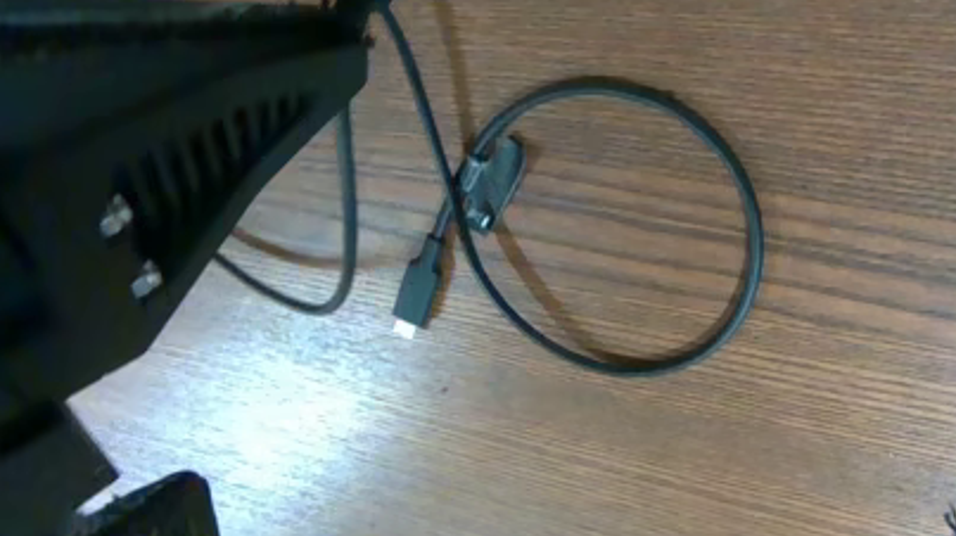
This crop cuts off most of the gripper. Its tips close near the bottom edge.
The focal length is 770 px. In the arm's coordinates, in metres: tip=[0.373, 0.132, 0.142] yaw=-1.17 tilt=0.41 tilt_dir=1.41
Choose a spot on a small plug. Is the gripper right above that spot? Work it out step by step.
Small plug: at (413, 307)
Where the gripper would land: (769, 253)
Offset right in the picture ≈ -0.126 m
Offset up in the picture ≈ -0.030 m
Picture right, in the arm's axes = (cos(yaw), sin(yaw)) = (cos(-1.17), sin(-1.17)) = (0.390, -0.921)
Picture up, in the arm's axes = (-sin(yaw), cos(yaw)) = (0.921, 0.390)
Move = offset right × picture right + offset up × picture up = -0.126 × (0.390, -0.921) + (-0.030) × (0.921, 0.390) = (-0.077, 0.104) m
New position = tip + move = (0.373, 0.132) + (-0.077, 0.104) = (0.296, 0.236) m
Distance to move = √((-0.077)² + 0.104²) = 0.129 m
Lined up (within 0.02 m)? 0.129 ≥ 0.02, so no
